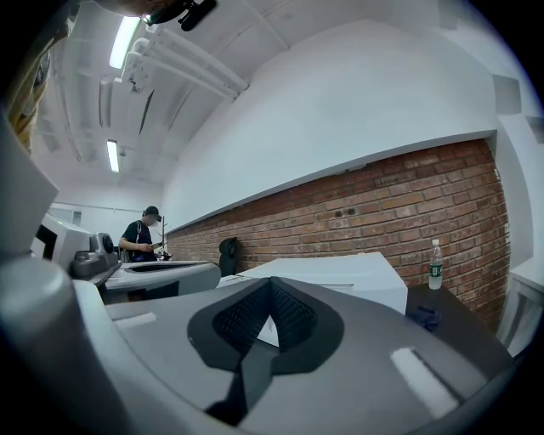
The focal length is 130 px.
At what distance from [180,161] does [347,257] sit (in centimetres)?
327.1

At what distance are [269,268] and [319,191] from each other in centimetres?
54.6

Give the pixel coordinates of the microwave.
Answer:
(340, 276)

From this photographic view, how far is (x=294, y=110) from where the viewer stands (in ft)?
2.411

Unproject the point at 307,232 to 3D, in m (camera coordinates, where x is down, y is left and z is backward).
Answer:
(0.106, -0.218, -0.782)

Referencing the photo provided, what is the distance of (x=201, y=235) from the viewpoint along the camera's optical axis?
64.89 inches

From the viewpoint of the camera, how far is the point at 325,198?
726 mm

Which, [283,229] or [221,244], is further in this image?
[221,244]

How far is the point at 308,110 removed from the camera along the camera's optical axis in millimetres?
674

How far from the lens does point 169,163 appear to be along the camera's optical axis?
8.682 feet

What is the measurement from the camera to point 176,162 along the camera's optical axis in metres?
2.612

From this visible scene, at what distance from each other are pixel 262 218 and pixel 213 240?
2.647 feet

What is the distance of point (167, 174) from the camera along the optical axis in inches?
121.15

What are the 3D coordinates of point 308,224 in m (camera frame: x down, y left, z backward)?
(0.057, -0.227, -0.779)

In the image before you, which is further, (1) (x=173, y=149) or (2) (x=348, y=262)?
(1) (x=173, y=149)

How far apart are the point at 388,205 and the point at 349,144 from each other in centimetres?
36.9

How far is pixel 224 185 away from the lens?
3.692 feet

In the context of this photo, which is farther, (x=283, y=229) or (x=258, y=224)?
(x=258, y=224)
